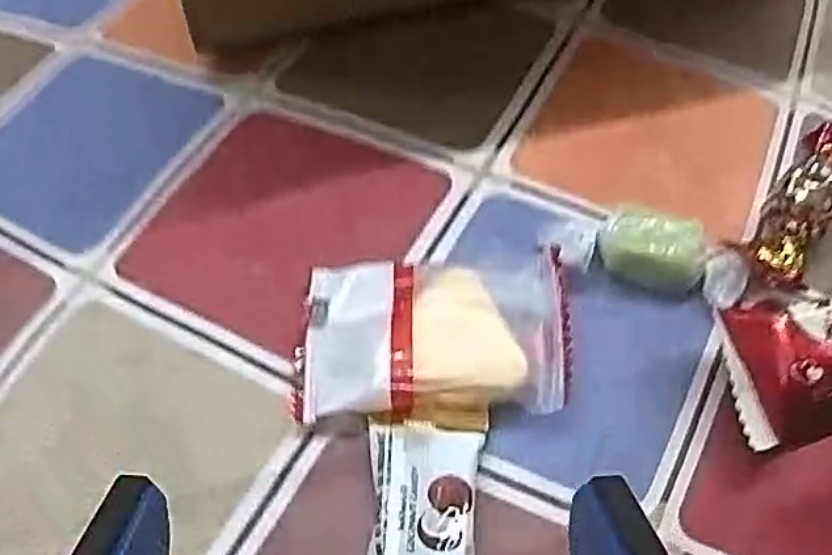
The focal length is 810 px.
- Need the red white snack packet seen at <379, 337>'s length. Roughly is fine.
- 6 cm.
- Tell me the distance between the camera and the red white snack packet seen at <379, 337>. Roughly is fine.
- 18 cm.
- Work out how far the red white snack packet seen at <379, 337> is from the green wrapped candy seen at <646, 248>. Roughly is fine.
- 7 cm.
